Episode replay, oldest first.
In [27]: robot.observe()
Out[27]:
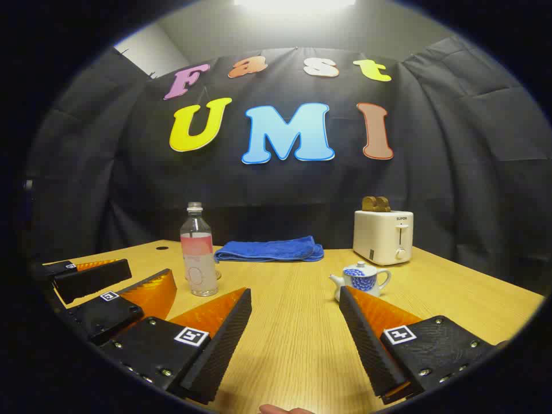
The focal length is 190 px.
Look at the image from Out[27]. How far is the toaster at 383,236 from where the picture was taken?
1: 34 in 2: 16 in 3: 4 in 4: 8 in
2: 16 in

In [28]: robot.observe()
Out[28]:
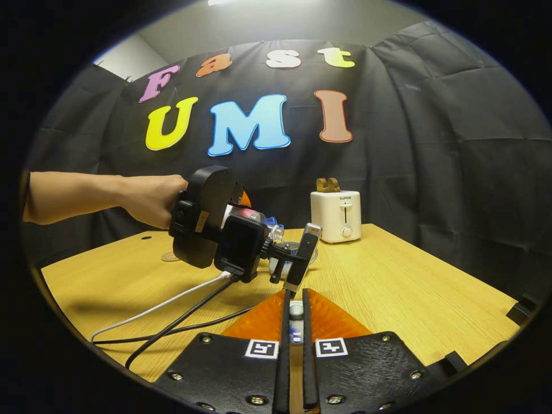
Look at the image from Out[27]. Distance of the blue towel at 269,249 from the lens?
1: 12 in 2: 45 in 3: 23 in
3: 23 in

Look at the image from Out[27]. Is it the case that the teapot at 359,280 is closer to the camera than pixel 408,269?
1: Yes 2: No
1: Yes

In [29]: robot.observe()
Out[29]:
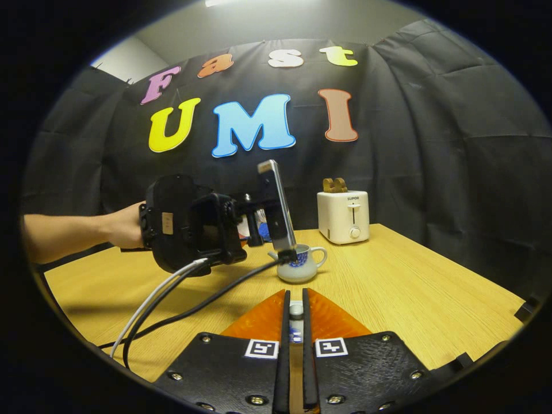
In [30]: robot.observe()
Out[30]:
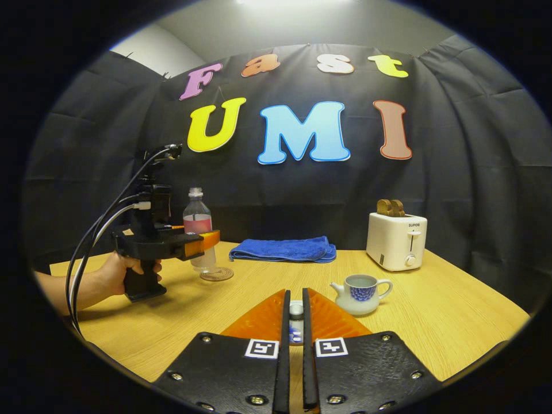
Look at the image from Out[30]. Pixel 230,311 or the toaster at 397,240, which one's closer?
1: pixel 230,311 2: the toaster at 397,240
1: pixel 230,311

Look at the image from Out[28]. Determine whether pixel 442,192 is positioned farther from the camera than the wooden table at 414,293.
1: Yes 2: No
1: Yes

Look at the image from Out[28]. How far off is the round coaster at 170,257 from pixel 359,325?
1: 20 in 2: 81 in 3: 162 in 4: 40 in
1: 20 in

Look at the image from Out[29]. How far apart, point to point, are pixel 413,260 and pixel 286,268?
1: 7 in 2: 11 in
2: 11 in

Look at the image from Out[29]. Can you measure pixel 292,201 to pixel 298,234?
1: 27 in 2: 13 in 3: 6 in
3: 6 in

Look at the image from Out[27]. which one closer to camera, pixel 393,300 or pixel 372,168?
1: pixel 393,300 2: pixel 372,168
1: pixel 393,300

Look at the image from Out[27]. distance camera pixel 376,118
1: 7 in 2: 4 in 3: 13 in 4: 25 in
4: 25 in

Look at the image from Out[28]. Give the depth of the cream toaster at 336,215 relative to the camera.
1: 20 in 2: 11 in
1: 20 in

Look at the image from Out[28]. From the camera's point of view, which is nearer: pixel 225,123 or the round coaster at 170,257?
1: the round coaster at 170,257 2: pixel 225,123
1: the round coaster at 170,257

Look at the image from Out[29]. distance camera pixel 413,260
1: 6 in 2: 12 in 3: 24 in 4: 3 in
2: 12 in

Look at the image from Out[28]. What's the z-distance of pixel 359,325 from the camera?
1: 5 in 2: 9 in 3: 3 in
3: 3 in

